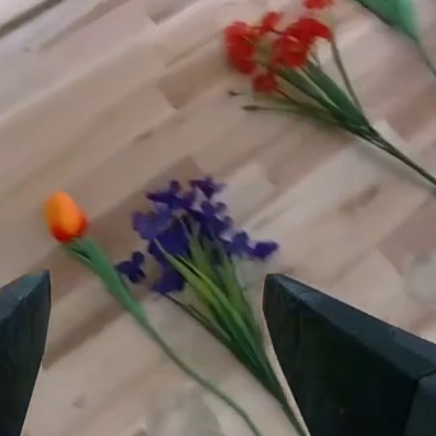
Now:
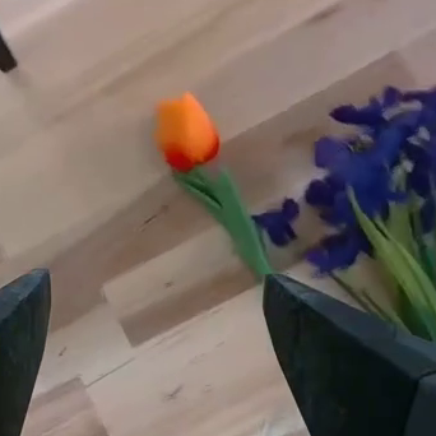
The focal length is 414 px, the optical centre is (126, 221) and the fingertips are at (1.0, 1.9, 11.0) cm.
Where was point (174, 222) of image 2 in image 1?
[65, 277]
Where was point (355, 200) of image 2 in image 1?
[167, 248]
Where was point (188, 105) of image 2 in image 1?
[63, 198]
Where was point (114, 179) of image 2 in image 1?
[18, 252]
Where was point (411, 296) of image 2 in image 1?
[215, 306]
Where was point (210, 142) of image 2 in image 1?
[80, 222]
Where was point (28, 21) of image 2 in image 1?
out of view
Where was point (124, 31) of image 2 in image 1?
[17, 154]
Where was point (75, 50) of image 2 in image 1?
out of view
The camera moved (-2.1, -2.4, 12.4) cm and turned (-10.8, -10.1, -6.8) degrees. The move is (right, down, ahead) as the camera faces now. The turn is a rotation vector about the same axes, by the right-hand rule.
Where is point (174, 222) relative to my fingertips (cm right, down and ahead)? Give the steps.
Match in image 1: (65, 277)
Lens distortion: small
Without the rotation = (65, 277) rotated by (10.8, 10.1, 6.8) degrees = (137, 195)
Shift in x = 137 - 174 = -37 px
Pixels from centre = 137 - 126 = 11 px
Depth = (focal length · move right - pixels from centre · move ahead) / shift = (414 · (-2.1) - 11 · 12.4) / (-37) = (-869.4 - 136.4) / (-37) = -1005.8 / (-37) = 27.2 cm
Right of the camera = (x - centre x) · depth / focal length = (174 - 126) · 27.2 / 414 = 3.2 cm
Down from the camera = (y - centre y) · depth / focal length = (222 - 221) · 27.2 / 414 = 0.1 cm
From the fingertips = (right, down, depth) - fingertips = (3.2, 0.1, 27.2) - (1.0, 1.9, 11.0) = (2.2, -1.8, 16.2) cm
Between the fingers? no
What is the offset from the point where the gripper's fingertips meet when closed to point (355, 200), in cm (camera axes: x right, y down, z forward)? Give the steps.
Match in image 1: (167, 248)
Lens distortion: small
Without the rotation = (167, 248) rotated by (10.8, 10.1, 6.8) degrees = (244, 179)
Shift in x = 244 - 355 = -111 px
Pixels from centre = 244 - 126 = 118 px
Depth = (focal length · move right - pixels from centre · move ahead) / shift = (414 · (-2.1) - 118 · 12.4) / (-111) = (-869.4 - 1463.2) / (-111) = -2332.6 / (-111) = 21.0 cm
Right of the camera = (x - centre x) · depth / focal length = (355 - 126) · 21.0 / 414 = 11.6 cm
Down from the camera = (y - centre y) · depth / focal length = (200 - 221) · 21.0 / 414 = -1.1 cm
From the fingertips = (right, down, depth) - fingertips = (11.6, -1.1, 21.0) - (1.0, 1.9, 11.0) = (10.6, -3.0, 10.0) cm
Between the fingers? no
